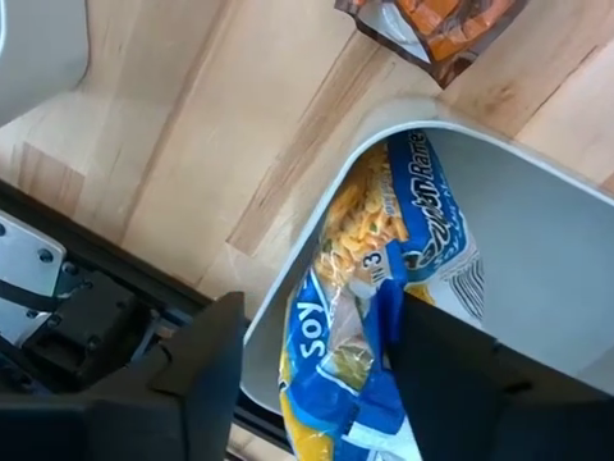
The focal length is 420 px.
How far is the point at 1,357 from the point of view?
16.3cm

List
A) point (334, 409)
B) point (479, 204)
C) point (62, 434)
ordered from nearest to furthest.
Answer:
point (62, 434)
point (334, 409)
point (479, 204)

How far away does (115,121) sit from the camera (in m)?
0.212

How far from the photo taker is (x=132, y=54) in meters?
0.194

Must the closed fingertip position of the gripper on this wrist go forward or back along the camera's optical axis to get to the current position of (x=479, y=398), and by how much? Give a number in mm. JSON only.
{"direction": "back", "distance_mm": 44}

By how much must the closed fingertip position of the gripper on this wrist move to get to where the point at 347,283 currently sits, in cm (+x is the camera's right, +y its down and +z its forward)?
(0.8, -0.6, -0.2)

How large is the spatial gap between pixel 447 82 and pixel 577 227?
0.349ft

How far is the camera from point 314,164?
0.210 m

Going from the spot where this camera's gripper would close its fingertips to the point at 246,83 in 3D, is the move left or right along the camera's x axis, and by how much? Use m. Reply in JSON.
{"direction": "left", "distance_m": 0.031}

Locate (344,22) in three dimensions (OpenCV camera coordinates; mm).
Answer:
(16, -88, 177)

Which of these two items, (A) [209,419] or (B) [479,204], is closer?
(A) [209,419]

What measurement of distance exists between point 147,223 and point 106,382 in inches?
7.69

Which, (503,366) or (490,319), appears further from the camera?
(490,319)

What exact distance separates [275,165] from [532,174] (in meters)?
0.122

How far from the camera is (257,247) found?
241 mm

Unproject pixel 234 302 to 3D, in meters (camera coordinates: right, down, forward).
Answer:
(-0.017, 0.017, 0.096)

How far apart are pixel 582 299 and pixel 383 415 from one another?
0.589ft

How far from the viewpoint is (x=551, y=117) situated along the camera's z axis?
18.6cm

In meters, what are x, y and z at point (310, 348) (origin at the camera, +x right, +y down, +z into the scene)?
(0.001, 0.030, 0.105)

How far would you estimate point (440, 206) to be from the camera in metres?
0.128

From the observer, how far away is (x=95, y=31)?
0.191 metres

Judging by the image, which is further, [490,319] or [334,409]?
[490,319]

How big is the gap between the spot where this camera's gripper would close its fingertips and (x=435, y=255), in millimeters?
35

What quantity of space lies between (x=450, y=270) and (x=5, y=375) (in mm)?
166

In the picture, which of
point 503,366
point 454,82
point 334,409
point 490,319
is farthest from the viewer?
point 490,319

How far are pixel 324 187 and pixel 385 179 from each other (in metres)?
0.086

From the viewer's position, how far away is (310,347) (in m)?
0.105
